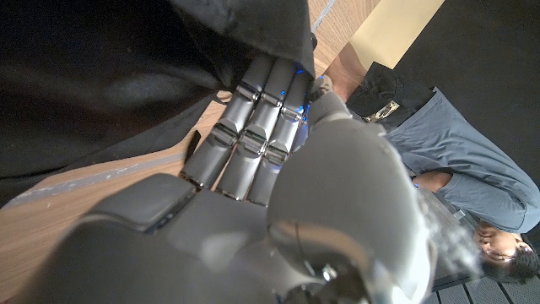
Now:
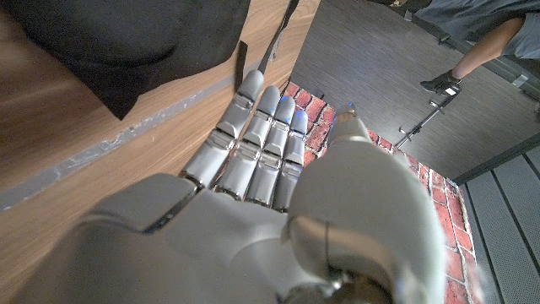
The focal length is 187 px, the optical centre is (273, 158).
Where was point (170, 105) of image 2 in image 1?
[86, 176]
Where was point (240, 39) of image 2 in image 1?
[195, 129]
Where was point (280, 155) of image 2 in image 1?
moved
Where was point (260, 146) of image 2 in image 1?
moved
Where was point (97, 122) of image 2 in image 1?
out of view
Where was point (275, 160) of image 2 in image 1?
moved
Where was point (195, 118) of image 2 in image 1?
[122, 186]
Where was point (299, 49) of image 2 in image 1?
hidden
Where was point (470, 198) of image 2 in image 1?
out of view
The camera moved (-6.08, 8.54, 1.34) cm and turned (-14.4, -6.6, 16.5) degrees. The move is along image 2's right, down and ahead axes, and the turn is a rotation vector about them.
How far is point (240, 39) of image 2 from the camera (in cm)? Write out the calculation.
Match in image 1: (195, 129)
Lens distortion: small, but non-square pixels can throw off triangulation
Depth by eye ~ 30.0 cm
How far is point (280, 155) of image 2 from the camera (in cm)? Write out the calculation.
Match in image 1: it moved, so can't triangulate
Depth by eye ~ 11.3 cm
